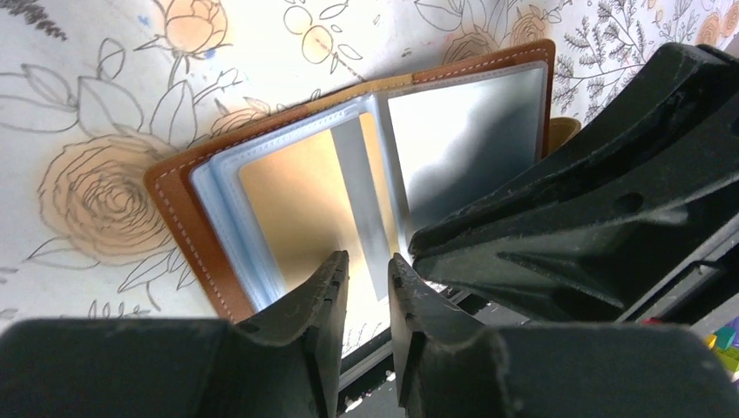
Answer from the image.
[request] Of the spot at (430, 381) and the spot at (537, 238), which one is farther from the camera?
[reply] The spot at (537, 238)
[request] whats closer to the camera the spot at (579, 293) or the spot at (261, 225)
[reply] The spot at (261, 225)
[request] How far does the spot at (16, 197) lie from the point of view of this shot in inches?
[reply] 3.9 inches
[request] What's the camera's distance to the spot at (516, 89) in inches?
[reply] 5.8 inches
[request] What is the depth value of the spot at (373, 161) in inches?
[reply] 5.7 inches
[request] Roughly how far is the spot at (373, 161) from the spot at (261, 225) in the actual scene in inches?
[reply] 1.9 inches
